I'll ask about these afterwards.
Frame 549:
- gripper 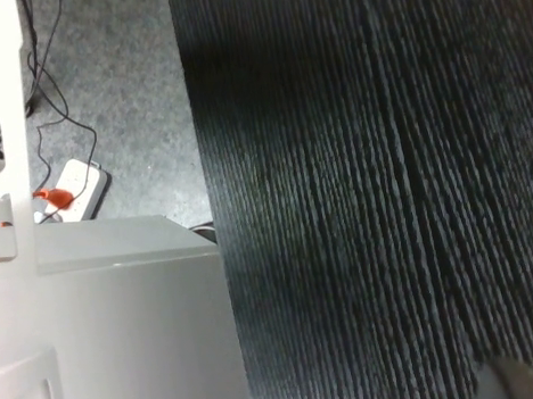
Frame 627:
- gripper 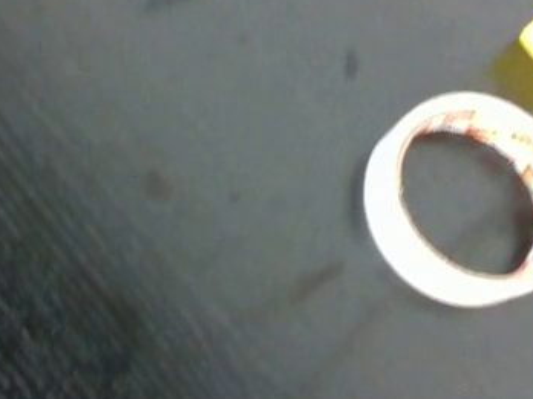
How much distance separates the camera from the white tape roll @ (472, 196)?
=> 0.440 m.
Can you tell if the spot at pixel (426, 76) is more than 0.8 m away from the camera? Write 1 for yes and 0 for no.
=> 0
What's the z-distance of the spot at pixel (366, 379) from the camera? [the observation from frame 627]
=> 0.397 m.
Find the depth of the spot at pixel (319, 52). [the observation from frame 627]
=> 0.437 m.
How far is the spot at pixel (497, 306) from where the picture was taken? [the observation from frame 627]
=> 0.428 m.
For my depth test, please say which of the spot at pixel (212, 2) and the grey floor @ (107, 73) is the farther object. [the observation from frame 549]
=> The grey floor @ (107, 73).
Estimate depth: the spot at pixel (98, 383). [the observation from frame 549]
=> 0.674 m.
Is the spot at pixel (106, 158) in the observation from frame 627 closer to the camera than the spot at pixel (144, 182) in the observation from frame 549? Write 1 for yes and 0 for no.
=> 1
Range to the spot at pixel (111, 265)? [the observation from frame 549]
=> 0.773 m.
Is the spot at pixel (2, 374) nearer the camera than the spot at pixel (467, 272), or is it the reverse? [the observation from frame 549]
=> The spot at pixel (467, 272).
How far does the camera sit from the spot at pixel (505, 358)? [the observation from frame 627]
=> 0.422 m.
